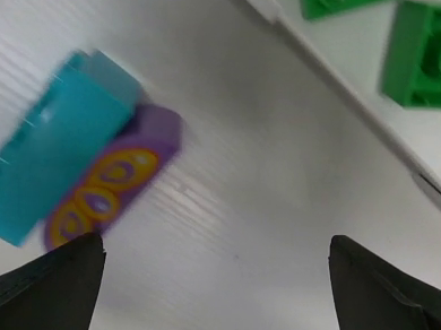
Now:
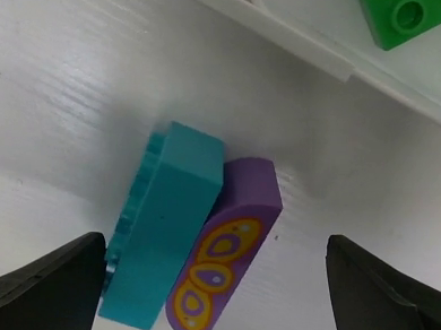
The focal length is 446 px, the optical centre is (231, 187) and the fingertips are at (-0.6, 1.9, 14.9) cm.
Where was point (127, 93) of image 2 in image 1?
[60, 11]
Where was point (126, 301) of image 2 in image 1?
[2, 211]
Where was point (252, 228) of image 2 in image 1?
[148, 162]
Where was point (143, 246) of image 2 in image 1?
[41, 153]
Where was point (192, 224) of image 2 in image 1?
[94, 142]
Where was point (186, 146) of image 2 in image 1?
[105, 71]
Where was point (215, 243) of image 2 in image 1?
[110, 169]
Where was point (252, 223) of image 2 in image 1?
[150, 156]
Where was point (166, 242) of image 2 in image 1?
[66, 153]
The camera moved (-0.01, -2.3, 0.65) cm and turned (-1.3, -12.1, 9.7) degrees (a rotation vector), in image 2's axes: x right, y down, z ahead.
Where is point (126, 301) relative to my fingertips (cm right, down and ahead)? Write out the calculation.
Match in image 1: (2, 211)
Lens distortion: small
With the camera's turn undone = (2, 211) rotated by (1.3, 12.1, -9.7) degrees = (116, 227)
Parallax in y = 227 − 301 = -74 px
Pixels from centre = 227 − 187 = 40 px
Depth = (focal length × move down − pixels from centre × move ahead) ÷ parallax = (446 × (-2.3) − 40 × 0.65) ÷ (-74) = (-1025.8 − 26) ÷ (-74) = -1051.8 ÷ (-74) = 14.2 cm
Right of the camera = (x − centre x) × depth ÷ focal length = (126 − 231) × 14.2 ÷ 446 = -3.3 cm
Down from the camera = (y − centre y) × depth ÷ focal length = (301 − 187) × 14.2 ÷ 446 = 3.6 cm
Offset = (right, down, depth) − fingertips = (-3.3, 3.6, 14.2) − (-0.6, 1.9, 14.9) = (-2.7, 1.7, -0.7) cm
Between the fingers? maybe
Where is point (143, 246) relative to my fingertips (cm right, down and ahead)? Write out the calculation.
Match in image 1: (41, 153)
Lens distortion: small
With the camera's turn undone = (41, 153) rotated by (1.3, 12.1, -9.7) degrees = (140, 168)
Parallax in y = 168 − 246 = -78 px
Pixels from centre = 168 − 187 = -19 px
Depth = (focal length × move down − pixels from centre × move ahead) ÷ parallax = (446 × (-2.3) − (-19) × 0.65) ÷ (-78) = (-1025.8 − (-12.35)) ÷ (-78) = -1013.45 ÷ (-78) = 13.0 cm
Right of the camera = (x − centre x) × depth ÷ focal length = (143 − 231) × 13.0 ÷ 446 = -2.6 cm
Down from the camera = (y − centre y) × depth ÷ focal length = (246 − 187) × 13.0 ÷ 446 = 1.7 cm
Offset = (right, down, depth) − fingertips = (-2.6, 1.7, 13.0) − (-0.6, 1.9, 14.9) = (-2.0, -0.2, -1.9) cm
Between the fingers? maybe
